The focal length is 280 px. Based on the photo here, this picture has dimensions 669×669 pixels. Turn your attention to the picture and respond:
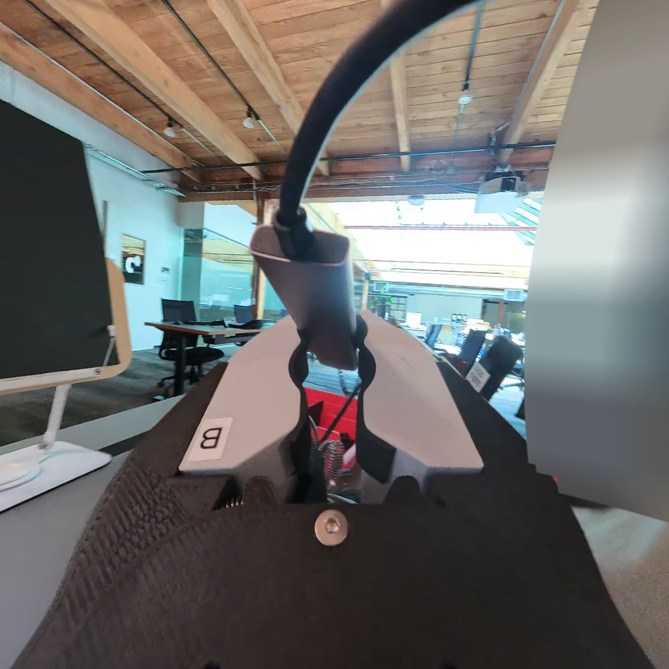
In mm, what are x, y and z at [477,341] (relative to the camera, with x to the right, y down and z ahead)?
(1294, 61, 2539)

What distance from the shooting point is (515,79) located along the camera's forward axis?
2742mm

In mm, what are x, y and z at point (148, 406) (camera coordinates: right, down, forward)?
(-511, 198, 771)

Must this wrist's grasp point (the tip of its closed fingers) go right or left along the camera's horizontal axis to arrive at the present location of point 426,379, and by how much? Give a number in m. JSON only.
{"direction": "right", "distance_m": 0.032}

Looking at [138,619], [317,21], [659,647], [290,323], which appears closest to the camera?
[138,619]

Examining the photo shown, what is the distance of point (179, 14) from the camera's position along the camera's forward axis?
245.0cm

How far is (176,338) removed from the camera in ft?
8.626

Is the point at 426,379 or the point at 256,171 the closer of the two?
the point at 426,379

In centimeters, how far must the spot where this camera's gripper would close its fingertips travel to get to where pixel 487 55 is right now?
372.6

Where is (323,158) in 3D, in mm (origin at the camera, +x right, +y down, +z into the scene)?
(-161, -2497, 3979)

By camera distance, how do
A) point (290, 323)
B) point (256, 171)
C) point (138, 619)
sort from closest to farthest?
point (138, 619)
point (290, 323)
point (256, 171)

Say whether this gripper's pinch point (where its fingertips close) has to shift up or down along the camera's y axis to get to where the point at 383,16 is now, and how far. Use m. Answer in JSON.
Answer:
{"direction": "up", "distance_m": 0.047}

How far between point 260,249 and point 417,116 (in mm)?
4285

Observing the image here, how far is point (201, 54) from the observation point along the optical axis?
2.822 metres

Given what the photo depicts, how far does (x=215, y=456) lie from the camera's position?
68 millimetres

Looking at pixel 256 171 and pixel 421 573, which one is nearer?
pixel 421 573

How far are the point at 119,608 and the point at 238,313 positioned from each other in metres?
4.698

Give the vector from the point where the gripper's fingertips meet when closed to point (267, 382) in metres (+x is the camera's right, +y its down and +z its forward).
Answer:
(-0.021, 0.020, -0.063)

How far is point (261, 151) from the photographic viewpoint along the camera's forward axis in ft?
14.613

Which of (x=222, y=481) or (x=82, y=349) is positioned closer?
(x=222, y=481)

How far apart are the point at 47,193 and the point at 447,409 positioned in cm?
70.0

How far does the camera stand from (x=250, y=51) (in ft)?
8.046

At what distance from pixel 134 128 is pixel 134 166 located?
2.350 ft

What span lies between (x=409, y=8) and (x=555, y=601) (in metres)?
0.092

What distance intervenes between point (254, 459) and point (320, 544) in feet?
0.089

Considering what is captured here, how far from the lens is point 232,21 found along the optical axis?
7.247 ft

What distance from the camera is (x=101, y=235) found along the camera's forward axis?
1.770ft
